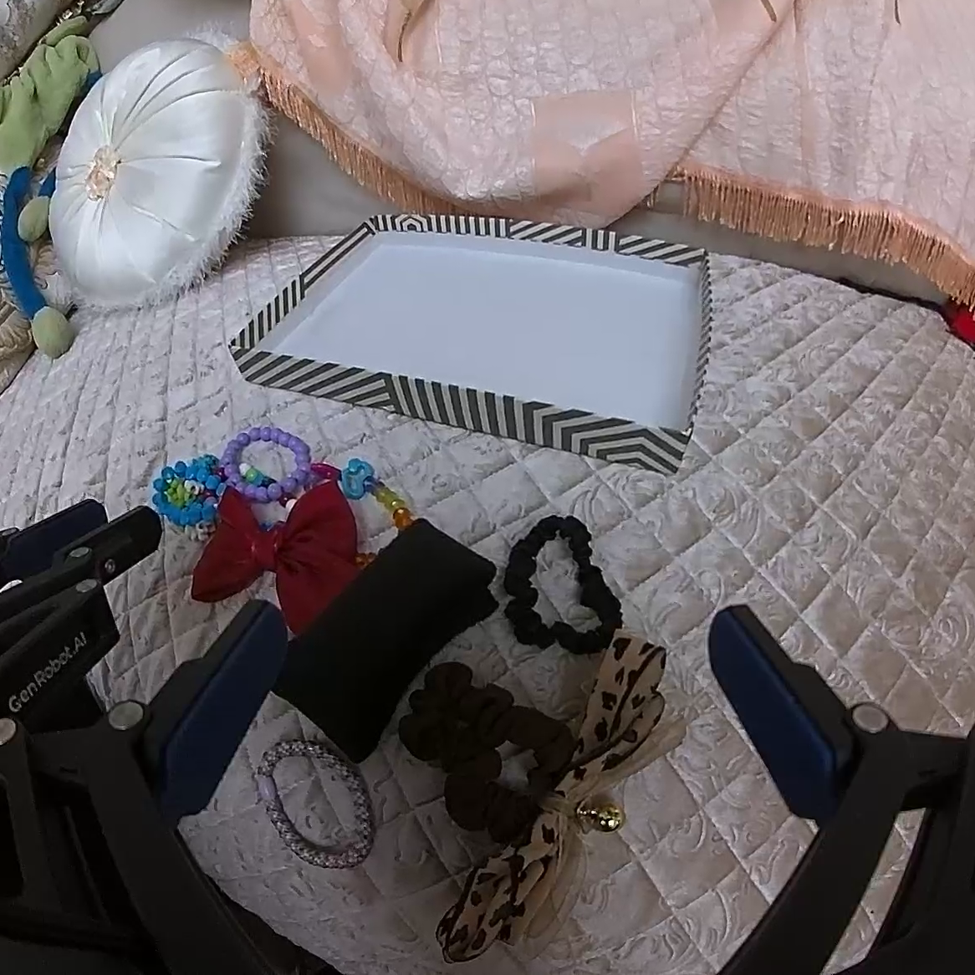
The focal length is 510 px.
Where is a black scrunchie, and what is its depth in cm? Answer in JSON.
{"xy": [598, 599], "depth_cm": 22.6}
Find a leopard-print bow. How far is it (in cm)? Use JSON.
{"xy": [518, 890], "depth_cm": 13.2}
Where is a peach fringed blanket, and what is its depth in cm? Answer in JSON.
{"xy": [793, 104], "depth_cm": 31.8}
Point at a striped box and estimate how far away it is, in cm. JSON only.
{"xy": [477, 410], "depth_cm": 29.9}
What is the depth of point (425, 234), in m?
0.473
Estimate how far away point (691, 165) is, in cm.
39.3
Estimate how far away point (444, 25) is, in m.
0.395
